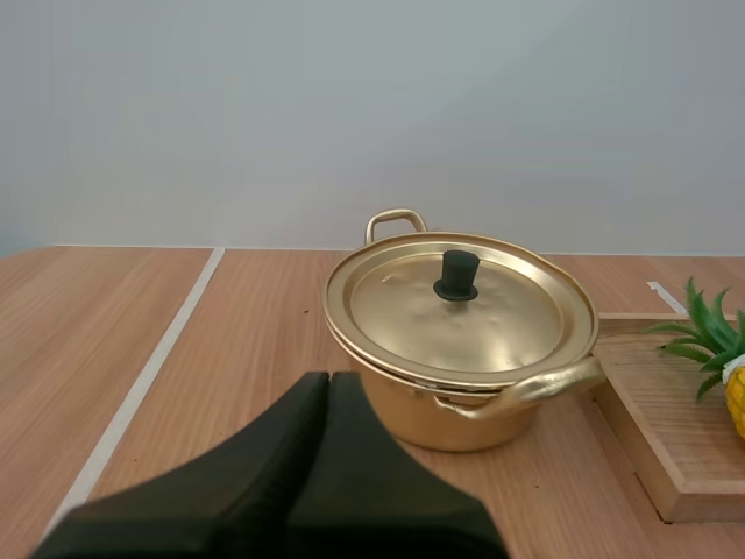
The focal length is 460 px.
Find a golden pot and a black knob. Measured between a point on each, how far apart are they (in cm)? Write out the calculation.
Golden pot: pixel (460, 338), depth ≈ 25.5 cm
Black knob: pixel (456, 275), depth ≈ 27.5 cm
Offset in the image plane ≈ 3.5 cm
Depth offset = 27.5 - 25.5 = 2.0 cm
Distance = sqrt(offset in the image plane^2 + depth offset^2) = sqrt(3.5^2 + 2.0^2) = 4.0 cm
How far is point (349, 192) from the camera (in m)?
0.466
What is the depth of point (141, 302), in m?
0.403
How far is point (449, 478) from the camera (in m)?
0.259
